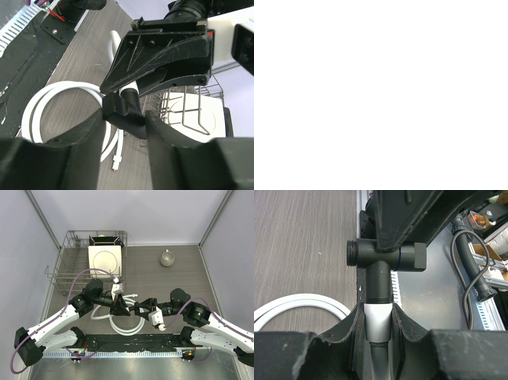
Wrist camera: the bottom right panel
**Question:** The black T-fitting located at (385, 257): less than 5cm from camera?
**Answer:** No.

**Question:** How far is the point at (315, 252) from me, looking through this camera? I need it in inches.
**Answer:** Around 15.6in.

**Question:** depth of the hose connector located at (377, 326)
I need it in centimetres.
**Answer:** It's about 11.7cm away.

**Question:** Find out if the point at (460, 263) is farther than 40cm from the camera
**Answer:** Yes.

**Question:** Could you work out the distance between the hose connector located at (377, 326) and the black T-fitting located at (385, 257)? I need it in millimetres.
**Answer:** Approximately 52mm.

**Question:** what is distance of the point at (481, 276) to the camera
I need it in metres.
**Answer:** About 0.586m.

